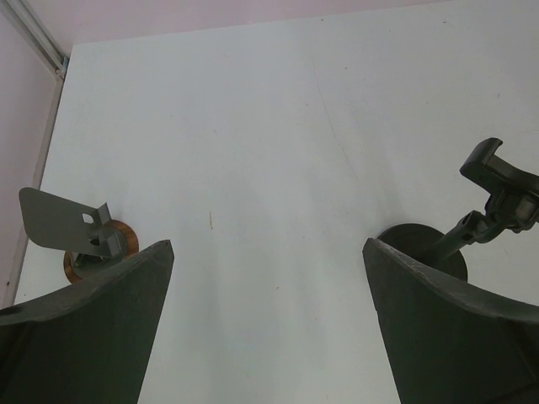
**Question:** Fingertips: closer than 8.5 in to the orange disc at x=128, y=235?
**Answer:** No.

